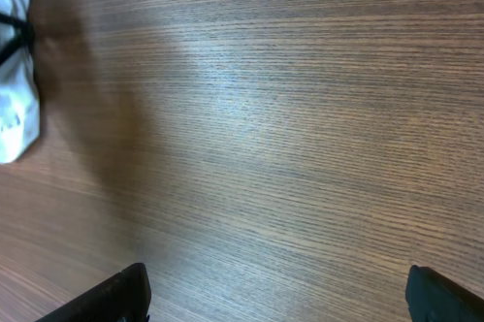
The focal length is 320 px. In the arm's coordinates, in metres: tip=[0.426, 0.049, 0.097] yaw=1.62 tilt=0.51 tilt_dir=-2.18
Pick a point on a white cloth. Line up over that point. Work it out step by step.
White cloth: at (9, 118)
Spot straight below the gripper: (356, 202)
Gap right in the picture ≈ -0.349 m
Gap up in the picture ≈ 0.051 m
Picture right, in the arm's axes = (cos(yaw), sin(yaw)) = (cos(1.62), sin(1.62)) = (-0.049, 0.999)
Picture up, in the arm's axes = (-sin(yaw), cos(yaw)) = (-0.999, -0.049)
Move = gap right × picture right + gap up × picture up = -0.349 × (-0.049, 0.999) + 0.051 × (-0.999, -0.049) = (-0.034, -0.351) m
Goal = tip + move = (0.426, 0.049) + (-0.034, -0.351) = (0.392, -0.302) m
Length of the move = √((-0.034)² + (-0.351)²) = 0.353 m
Already lined up (within 0.02 m)? 0.353 ≥ 0.02, so no
